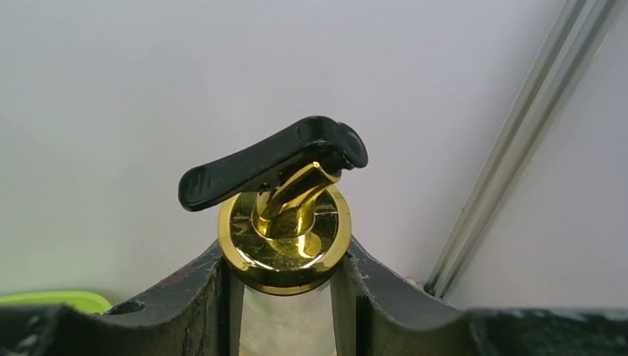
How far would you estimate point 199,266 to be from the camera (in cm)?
9.9

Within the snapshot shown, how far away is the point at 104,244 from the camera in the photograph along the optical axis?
466 millimetres

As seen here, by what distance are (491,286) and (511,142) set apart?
0.212 m

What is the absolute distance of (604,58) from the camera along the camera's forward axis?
0.359 meters

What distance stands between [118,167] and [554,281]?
47.9 cm

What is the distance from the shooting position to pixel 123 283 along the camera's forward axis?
1.711 feet

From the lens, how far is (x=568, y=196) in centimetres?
40.6

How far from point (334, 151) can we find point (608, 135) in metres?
0.380

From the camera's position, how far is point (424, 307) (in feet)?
0.247

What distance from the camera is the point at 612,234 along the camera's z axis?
36.1 cm

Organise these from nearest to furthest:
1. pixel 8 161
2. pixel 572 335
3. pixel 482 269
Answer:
1. pixel 572 335
2. pixel 8 161
3. pixel 482 269

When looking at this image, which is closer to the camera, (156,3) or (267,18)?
(156,3)

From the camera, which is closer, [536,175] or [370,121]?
[370,121]

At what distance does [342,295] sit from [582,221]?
382mm

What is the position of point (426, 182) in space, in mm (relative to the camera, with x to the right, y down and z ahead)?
(140, 6, 497)

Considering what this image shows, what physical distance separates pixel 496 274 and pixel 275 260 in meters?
0.509

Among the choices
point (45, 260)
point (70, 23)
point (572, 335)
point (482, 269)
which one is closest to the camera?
point (572, 335)

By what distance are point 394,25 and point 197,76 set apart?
18.2 cm

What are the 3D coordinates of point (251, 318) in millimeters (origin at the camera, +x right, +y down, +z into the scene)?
(-23, 52, 144)

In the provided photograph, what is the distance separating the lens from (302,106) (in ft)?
1.274

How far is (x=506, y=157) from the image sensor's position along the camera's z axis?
455 millimetres

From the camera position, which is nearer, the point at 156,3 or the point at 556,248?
the point at 156,3

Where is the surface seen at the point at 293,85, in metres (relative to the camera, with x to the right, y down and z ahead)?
(-0.020, -0.087, 0.371)
